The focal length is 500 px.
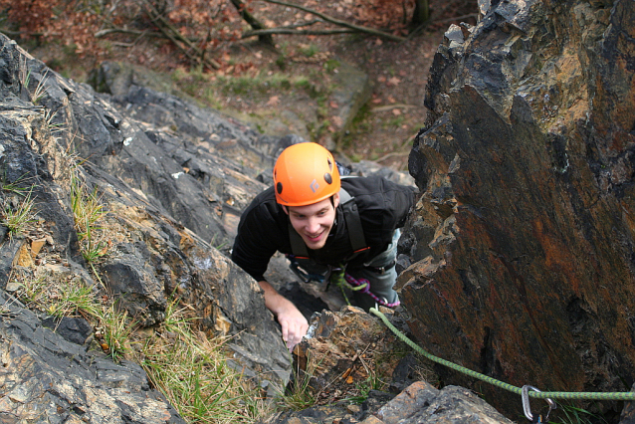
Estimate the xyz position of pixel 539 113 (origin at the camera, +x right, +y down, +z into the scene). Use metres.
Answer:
(0.92, -0.41, 2.08)

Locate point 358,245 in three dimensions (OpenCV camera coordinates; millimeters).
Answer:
(381, 308, 4621)

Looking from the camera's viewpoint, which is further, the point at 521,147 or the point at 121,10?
the point at 121,10

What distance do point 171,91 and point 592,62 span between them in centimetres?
1105

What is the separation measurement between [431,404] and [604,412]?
0.76m

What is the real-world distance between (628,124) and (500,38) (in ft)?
2.42

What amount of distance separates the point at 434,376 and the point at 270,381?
4.46 feet

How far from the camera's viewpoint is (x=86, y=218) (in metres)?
3.36

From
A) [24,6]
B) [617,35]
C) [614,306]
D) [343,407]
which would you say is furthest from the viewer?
[24,6]

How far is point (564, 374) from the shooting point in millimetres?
2359

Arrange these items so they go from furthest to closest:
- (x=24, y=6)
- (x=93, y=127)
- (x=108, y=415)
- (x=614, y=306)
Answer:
(x=24, y=6)
(x=93, y=127)
(x=108, y=415)
(x=614, y=306)

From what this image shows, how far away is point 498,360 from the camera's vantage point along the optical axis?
8.38 ft

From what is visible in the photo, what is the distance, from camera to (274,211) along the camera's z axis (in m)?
4.30

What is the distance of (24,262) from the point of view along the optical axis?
9.67ft

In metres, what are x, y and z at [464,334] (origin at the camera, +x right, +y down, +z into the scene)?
(0.77, 0.65, 2.63)

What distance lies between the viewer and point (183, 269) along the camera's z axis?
3836mm

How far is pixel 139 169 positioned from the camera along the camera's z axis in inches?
204

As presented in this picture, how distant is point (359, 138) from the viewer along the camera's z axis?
40.3 ft

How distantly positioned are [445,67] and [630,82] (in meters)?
1.14

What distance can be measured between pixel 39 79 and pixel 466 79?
11.7 feet

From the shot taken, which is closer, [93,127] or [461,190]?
[461,190]

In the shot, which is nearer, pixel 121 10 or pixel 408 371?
pixel 408 371

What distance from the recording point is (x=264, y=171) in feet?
26.5
